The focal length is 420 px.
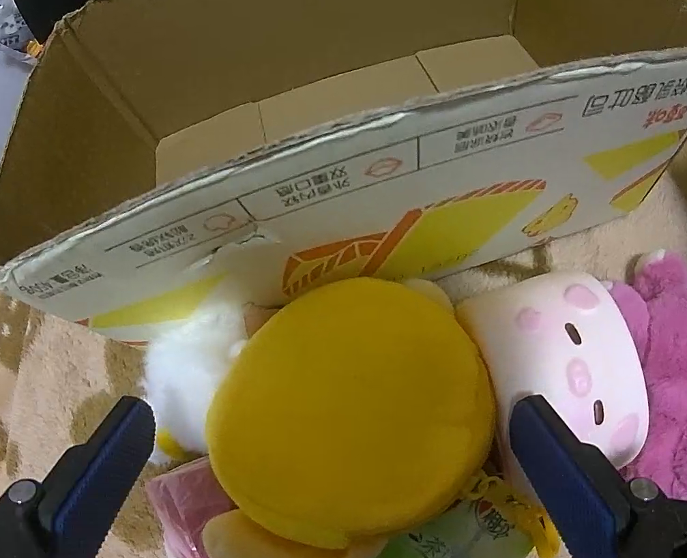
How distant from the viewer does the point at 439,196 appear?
112mm

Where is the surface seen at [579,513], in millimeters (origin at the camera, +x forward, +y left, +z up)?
(65, -47, -46)

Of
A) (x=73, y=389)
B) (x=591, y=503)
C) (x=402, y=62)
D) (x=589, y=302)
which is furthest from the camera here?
(x=402, y=62)

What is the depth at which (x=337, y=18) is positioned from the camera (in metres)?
0.19

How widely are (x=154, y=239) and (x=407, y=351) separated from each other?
71 mm

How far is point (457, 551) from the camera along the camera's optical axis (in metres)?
0.10

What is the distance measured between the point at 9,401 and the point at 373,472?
25.2 cm

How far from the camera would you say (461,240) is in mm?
144

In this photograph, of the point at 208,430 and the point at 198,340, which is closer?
the point at 208,430

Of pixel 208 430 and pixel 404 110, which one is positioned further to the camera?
pixel 208 430

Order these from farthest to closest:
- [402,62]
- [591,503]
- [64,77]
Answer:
[402,62] → [64,77] → [591,503]

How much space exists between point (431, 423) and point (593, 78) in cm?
9.2

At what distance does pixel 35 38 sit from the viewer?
2.313 ft

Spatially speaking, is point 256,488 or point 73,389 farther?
point 73,389

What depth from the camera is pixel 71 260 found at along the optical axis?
91 mm

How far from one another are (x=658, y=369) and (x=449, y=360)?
8.6cm

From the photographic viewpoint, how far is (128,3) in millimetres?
147

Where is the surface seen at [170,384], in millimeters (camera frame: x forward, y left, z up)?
(131, 58, -36)

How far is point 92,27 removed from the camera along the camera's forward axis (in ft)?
0.49

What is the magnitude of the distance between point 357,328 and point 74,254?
7.8 centimetres

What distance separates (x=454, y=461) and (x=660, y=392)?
91 millimetres

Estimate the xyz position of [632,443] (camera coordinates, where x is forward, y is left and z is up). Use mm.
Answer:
(103, -92, -52)

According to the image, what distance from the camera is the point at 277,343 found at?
11.5 centimetres
